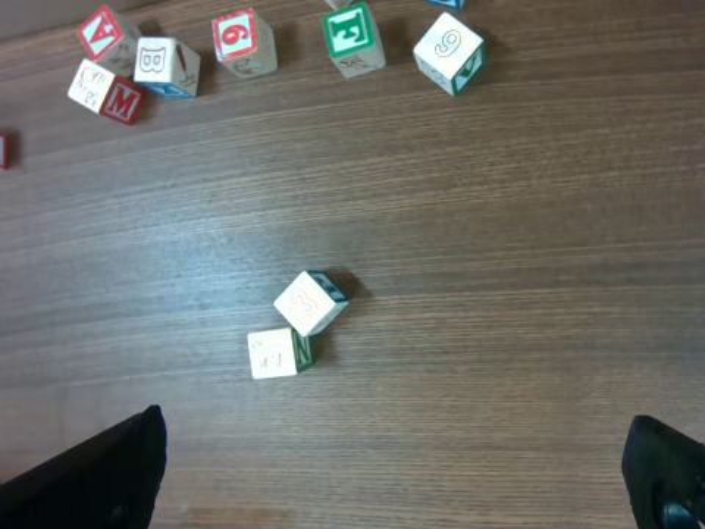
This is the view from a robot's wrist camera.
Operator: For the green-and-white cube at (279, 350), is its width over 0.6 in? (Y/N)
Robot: Y
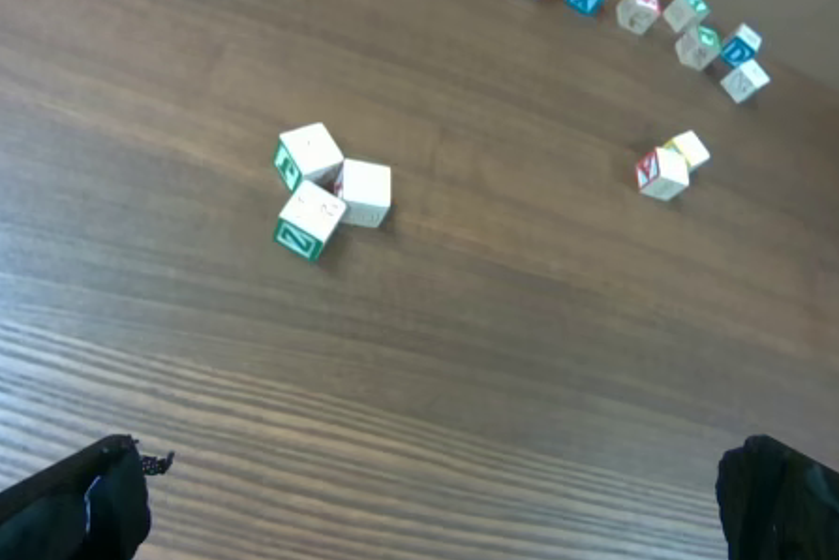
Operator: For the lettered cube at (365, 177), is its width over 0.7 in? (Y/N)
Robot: Y
